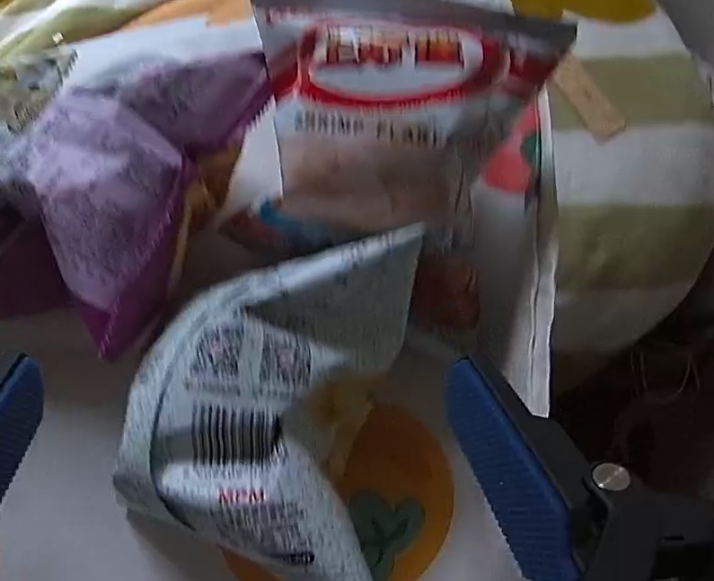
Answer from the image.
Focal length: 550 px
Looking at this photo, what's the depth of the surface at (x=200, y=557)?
around 18.4 centimetres
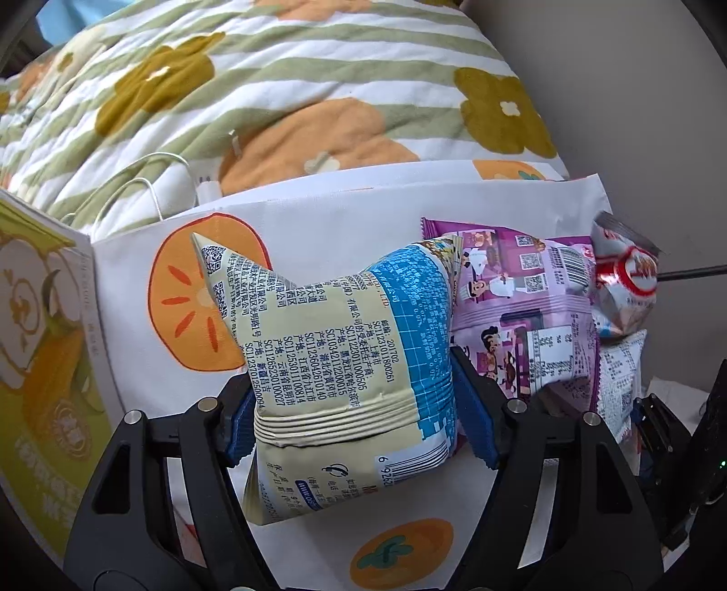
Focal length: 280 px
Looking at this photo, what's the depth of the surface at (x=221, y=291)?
around 8.9 centimetres
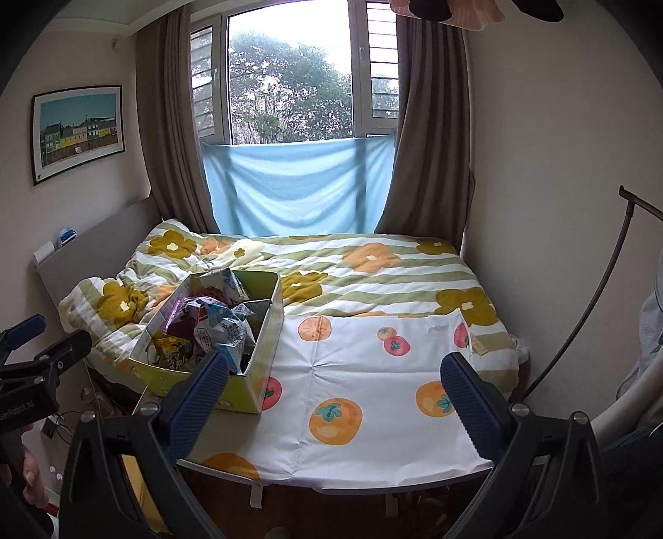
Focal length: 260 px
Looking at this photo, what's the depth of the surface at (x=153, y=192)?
around 133.6 centimetres
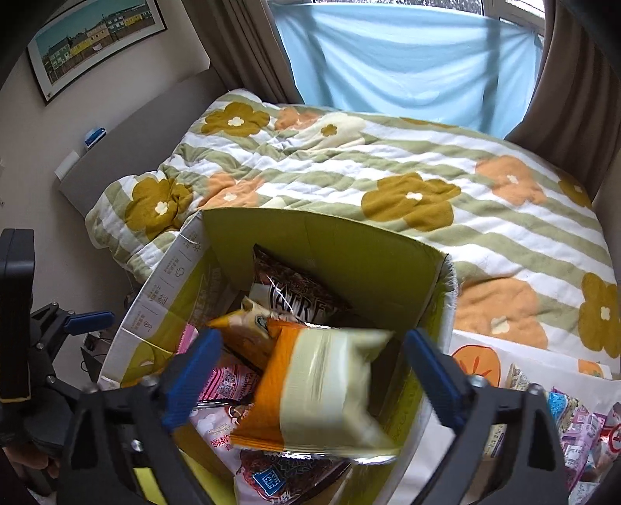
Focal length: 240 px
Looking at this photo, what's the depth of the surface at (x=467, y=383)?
around 6.4 centimetres
